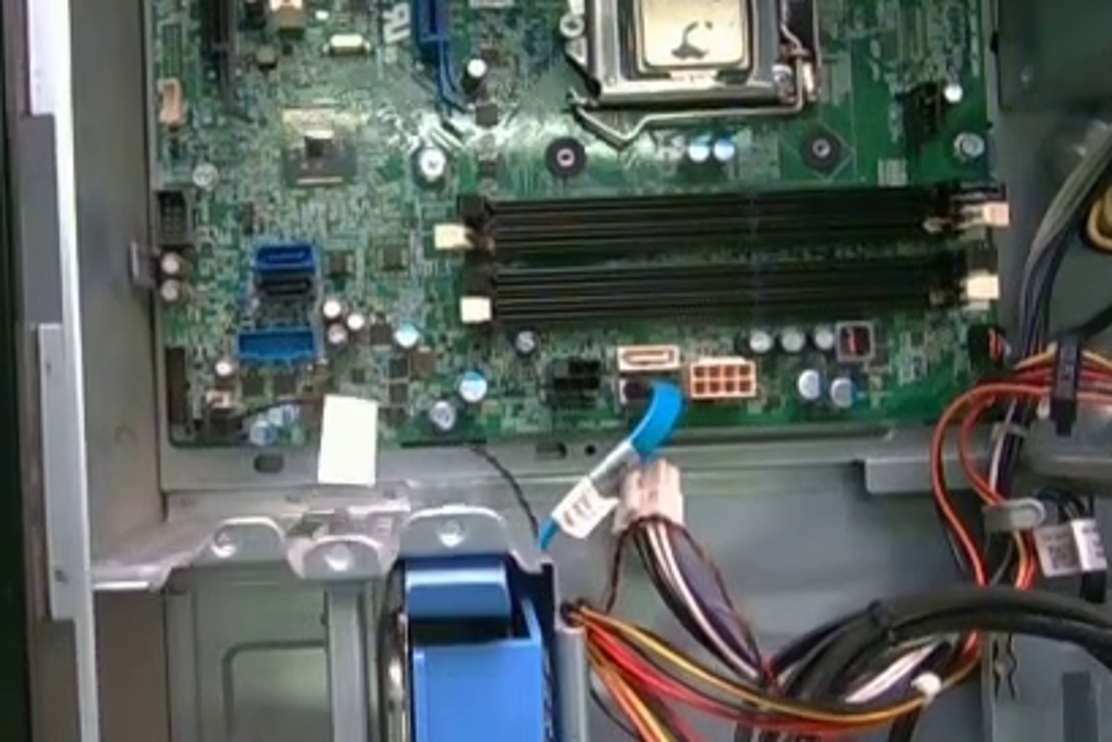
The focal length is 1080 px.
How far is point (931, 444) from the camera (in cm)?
31.6
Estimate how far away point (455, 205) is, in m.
0.31
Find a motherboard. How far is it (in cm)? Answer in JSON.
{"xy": [569, 82], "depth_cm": 31.2}
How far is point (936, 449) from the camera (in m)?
0.30
